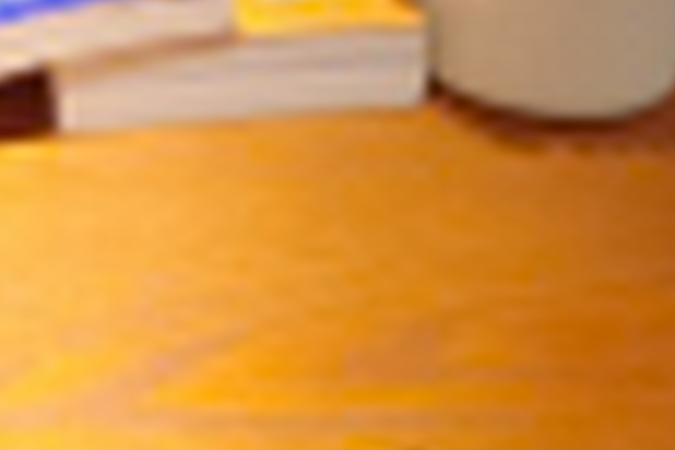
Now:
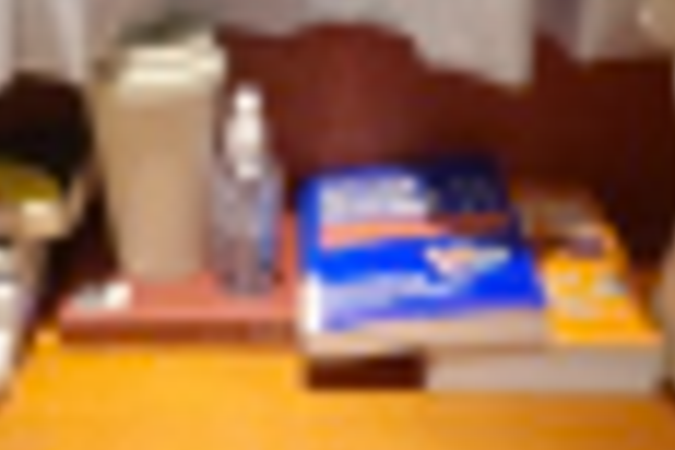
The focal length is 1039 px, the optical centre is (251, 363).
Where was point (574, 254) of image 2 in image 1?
out of view
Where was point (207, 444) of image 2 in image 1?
out of view
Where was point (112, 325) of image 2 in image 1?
out of view
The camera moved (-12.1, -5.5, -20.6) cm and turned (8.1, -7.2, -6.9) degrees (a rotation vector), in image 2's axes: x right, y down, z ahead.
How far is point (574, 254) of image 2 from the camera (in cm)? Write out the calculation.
Same point in image 1: out of view, so can't triangulate
Depth ~ 68.5 cm
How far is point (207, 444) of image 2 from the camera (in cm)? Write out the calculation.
Same point in image 1: out of view, so can't triangulate
Depth ~ 59.9 cm
